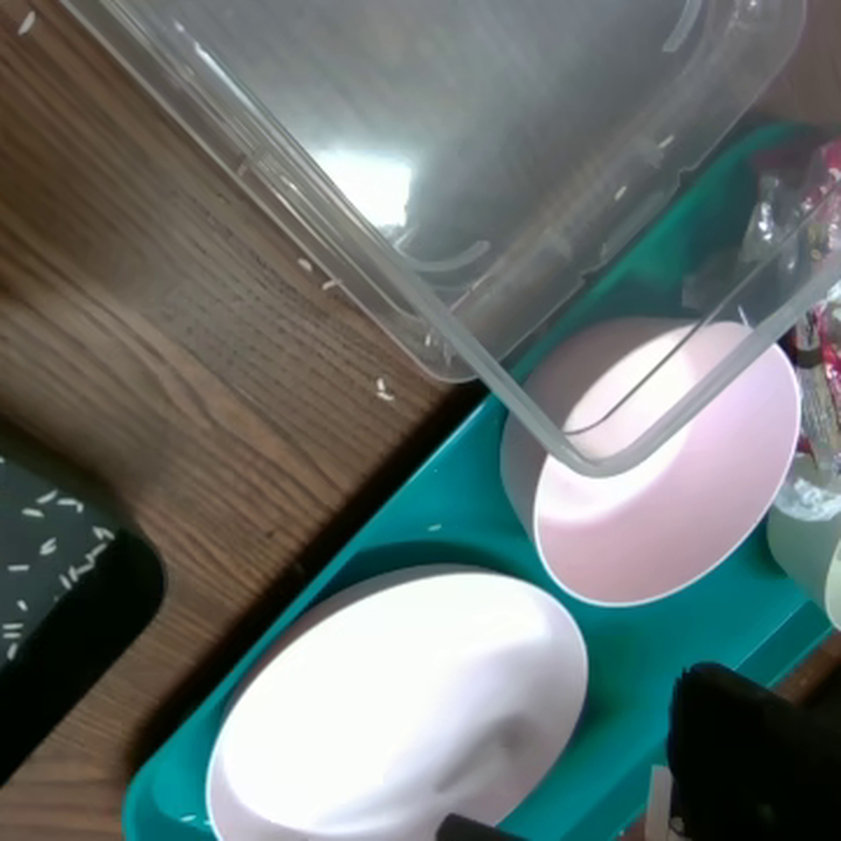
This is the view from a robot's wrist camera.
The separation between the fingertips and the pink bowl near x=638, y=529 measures 11.0 inches.
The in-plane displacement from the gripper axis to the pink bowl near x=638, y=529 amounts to 5.7 inches right and 4.6 inches down.
